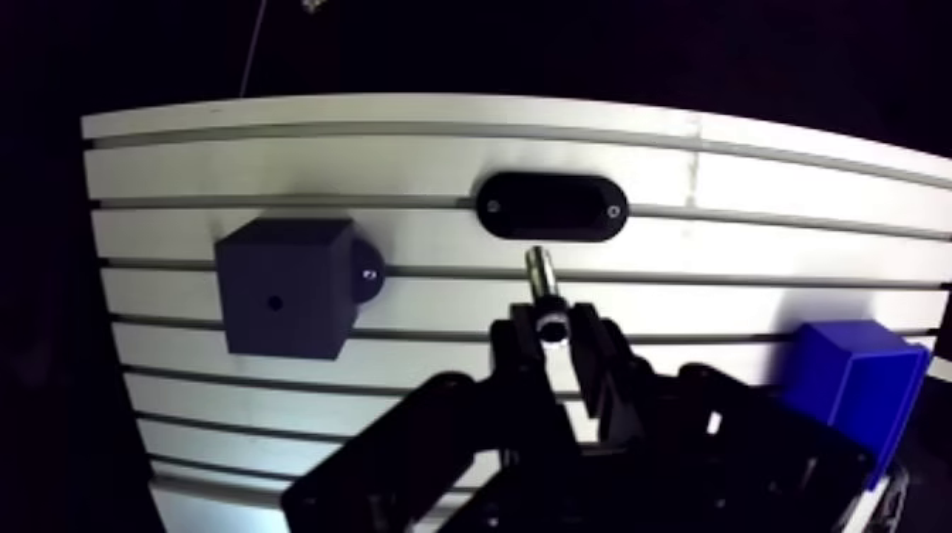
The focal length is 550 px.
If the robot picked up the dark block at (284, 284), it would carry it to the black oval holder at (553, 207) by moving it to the right in the frame.
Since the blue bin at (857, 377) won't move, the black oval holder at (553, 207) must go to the right in the image to meet it.
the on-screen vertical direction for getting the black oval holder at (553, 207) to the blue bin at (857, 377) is down
